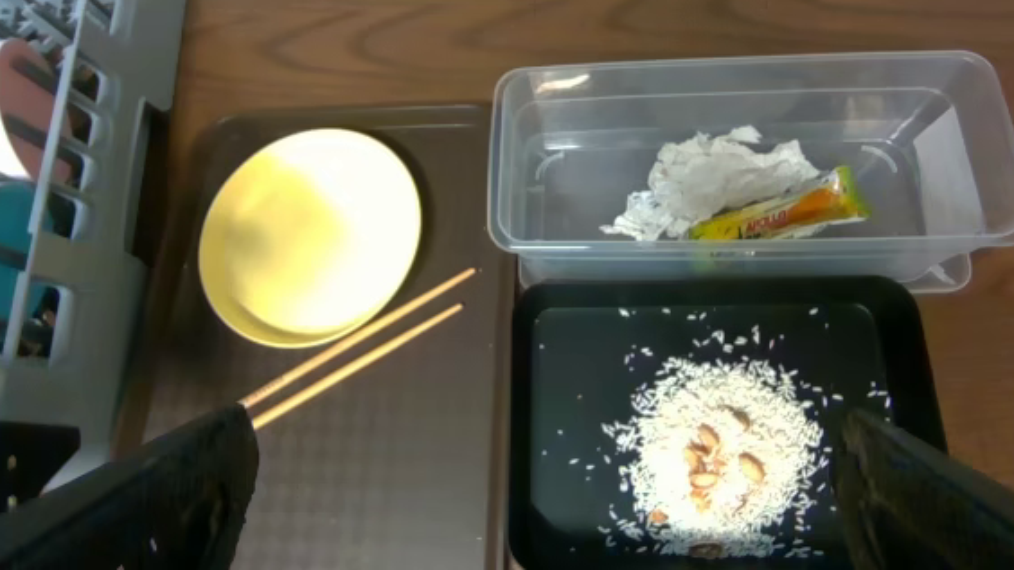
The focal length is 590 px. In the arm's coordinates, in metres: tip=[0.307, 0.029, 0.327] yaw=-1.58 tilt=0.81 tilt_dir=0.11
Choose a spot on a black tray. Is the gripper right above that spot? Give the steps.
Black tray: pixel (854, 344)
Going straight down, the gripper lands at: (596, 469)
Offset right in the picture ≈ 0.184 m
Offset up in the picture ≈ 0.084 m
Picture right, in the arm's axes = (cos(yaw), sin(yaw)) = (cos(-1.58), sin(-1.58)) = (-0.009, -1.000)
Picture up, in the arm's axes = (-sin(yaw), cos(yaw)) = (1.000, -0.009)
Move = offset right * picture right + offset up * picture up = 0.184 * (-0.009, -1.000) + 0.084 * (1.000, -0.009) = (0.082, -0.185) m
Target = tip + move = (0.307, 0.029) + (0.082, -0.185) = (0.389, -0.156) m
Length of the move = sqrt(0.082^2 + (-0.185)^2) = 0.202 m
Lined up (within 0.02 m)? 0.202 >= 0.02, so no
